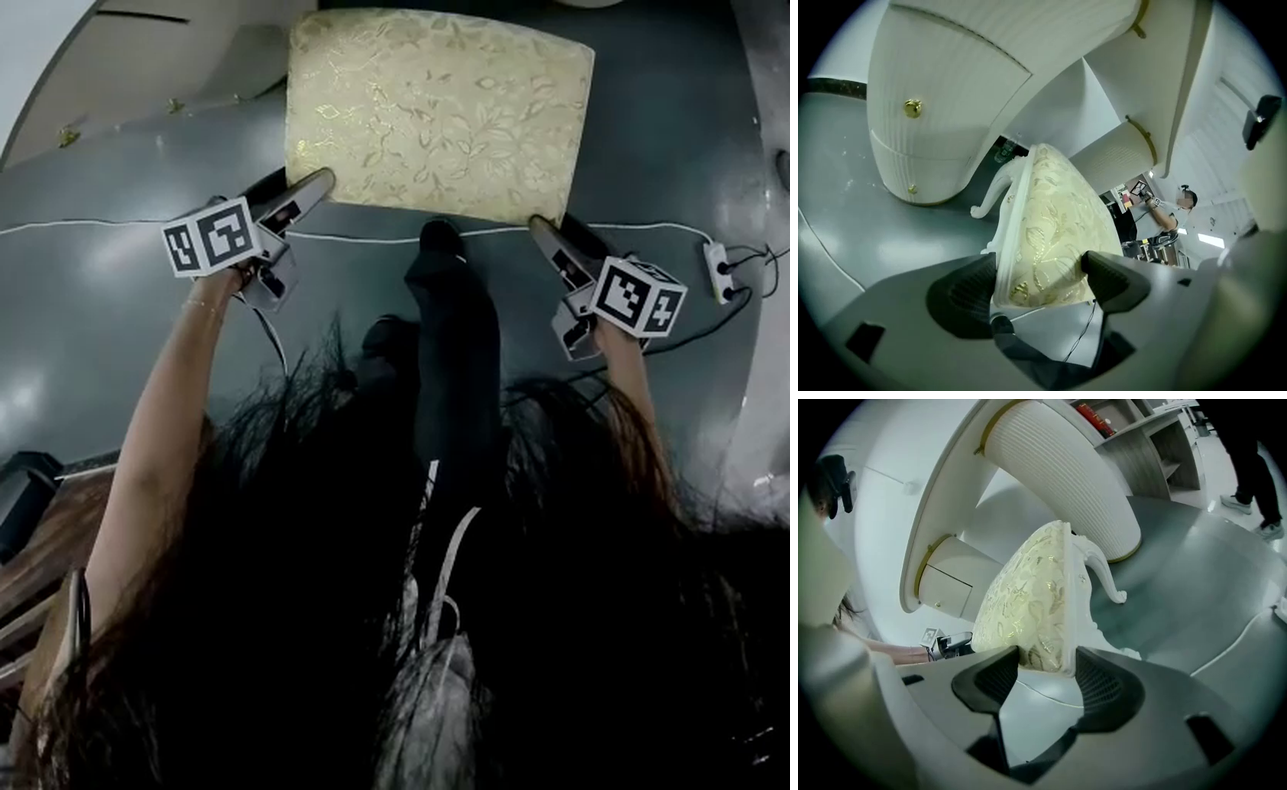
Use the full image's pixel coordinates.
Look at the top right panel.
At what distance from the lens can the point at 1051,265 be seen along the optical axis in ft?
0.235

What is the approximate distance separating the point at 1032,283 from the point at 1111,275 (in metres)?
0.047

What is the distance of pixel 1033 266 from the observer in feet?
0.223

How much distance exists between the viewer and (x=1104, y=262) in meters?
0.058

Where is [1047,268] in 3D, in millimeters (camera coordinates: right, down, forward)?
(3, 50, 70)

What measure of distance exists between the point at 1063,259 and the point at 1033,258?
0.023 metres

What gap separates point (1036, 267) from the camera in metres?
0.068

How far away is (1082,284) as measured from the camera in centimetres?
7.6

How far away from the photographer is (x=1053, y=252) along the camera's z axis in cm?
7.7

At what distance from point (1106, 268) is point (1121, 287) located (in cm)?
1.4

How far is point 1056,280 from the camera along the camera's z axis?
2.68 inches

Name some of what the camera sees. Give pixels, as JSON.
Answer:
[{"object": "white ribbed table", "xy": [952, 100]}]

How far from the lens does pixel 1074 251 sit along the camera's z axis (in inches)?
3.37

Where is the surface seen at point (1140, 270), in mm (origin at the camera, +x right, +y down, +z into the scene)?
(49, 39, 42)

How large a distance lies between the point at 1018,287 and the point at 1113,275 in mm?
57
